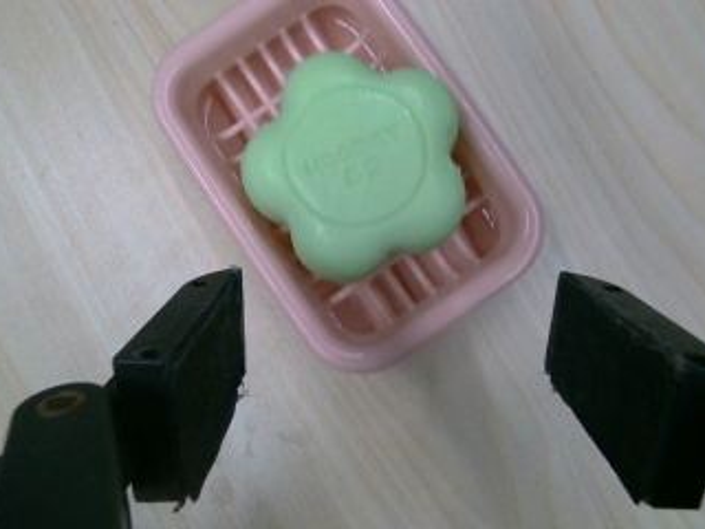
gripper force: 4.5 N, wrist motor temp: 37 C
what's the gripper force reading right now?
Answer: The gripper force reads 4.5 N.
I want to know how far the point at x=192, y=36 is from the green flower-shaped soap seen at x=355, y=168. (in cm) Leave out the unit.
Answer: 7.3
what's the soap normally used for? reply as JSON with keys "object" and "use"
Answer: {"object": "soap", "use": "washing hands or body"}
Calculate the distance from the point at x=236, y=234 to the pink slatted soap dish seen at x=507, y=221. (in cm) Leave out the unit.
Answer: 8.6
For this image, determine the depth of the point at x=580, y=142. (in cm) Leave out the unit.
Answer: 17.9
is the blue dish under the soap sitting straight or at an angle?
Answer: The dish is pink, and it's angled.
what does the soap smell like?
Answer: Can't tell from a photo.
